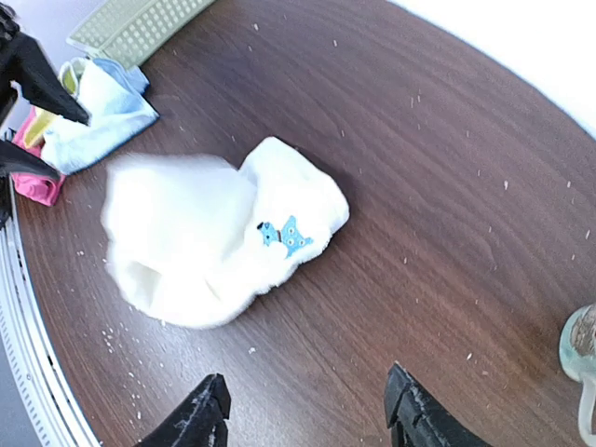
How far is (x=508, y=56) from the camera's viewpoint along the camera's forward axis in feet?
1.081

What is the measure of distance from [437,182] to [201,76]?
1.129 feet

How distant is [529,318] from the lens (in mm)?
231

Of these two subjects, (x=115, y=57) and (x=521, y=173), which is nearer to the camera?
(x=521, y=173)

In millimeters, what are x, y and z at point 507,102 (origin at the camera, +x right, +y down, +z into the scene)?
(245, -142, 305)

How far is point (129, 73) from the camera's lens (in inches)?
16.69

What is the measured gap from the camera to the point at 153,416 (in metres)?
0.263

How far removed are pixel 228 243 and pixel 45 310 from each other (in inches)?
12.84

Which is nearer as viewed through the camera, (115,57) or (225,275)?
(225,275)

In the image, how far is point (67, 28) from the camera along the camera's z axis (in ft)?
1.598

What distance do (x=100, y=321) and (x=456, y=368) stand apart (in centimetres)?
38.3

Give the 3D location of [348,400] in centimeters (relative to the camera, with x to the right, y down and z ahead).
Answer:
(4.0, 15.5, 24.2)

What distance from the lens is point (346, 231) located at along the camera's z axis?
292 millimetres

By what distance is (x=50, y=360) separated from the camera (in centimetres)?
30.5

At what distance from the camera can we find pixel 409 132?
1.031 ft

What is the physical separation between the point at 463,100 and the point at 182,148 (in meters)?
0.342

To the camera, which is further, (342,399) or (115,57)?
(115,57)
